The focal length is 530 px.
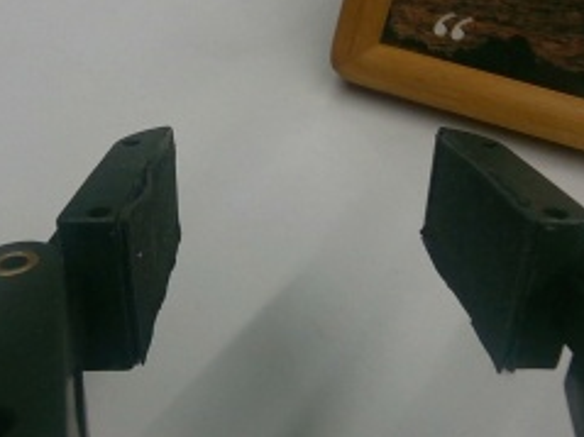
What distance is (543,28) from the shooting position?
15.5cm

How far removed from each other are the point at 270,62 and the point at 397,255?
0.290 feet

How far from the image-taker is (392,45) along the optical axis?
0.557 ft

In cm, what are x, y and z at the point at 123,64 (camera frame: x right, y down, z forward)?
(-6.0, -5.5, 18.3)

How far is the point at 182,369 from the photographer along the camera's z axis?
0.121 meters

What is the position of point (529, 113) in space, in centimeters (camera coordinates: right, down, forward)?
(7.2, -3.2, 16.2)

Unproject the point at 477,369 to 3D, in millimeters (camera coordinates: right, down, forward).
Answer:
(44, 36, 128)

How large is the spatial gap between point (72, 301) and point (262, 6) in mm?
169

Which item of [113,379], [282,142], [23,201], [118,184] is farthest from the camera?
[282,142]

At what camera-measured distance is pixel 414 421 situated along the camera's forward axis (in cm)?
12.0

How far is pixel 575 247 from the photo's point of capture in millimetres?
76

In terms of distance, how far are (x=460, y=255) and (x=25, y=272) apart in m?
0.070

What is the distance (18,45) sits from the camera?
185mm

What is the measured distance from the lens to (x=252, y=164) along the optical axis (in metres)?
0.160

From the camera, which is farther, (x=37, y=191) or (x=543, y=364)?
(x=37, y=191)

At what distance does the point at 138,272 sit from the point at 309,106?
0.112 meters

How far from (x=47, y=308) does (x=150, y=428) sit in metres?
0.059

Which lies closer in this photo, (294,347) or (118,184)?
(118,184)

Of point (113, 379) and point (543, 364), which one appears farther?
point (113, 379)

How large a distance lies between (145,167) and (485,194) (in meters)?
0.056

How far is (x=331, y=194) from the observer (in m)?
0.156

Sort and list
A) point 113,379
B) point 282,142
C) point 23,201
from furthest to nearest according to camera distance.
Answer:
point 282,142 > point 23,201 > point 113,379

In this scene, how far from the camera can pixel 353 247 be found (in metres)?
0.146
